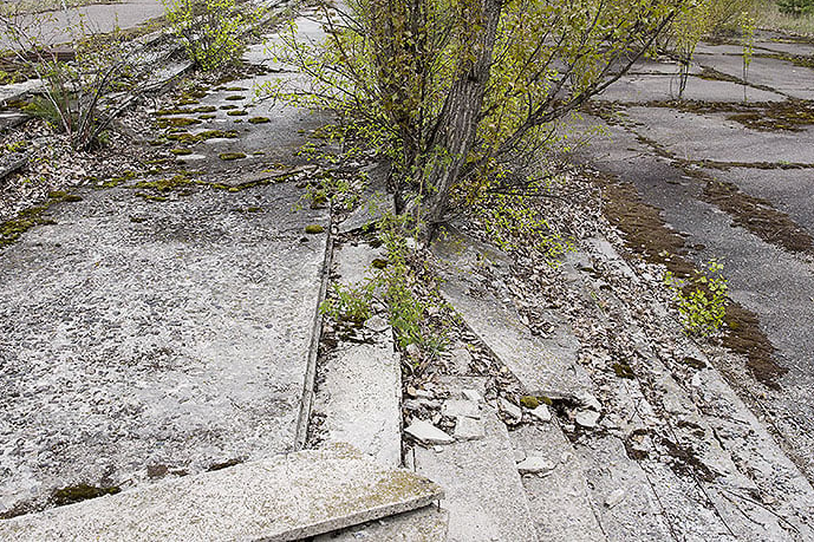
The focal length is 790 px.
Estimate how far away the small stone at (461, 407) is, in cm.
244.5
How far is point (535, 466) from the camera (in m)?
2.25
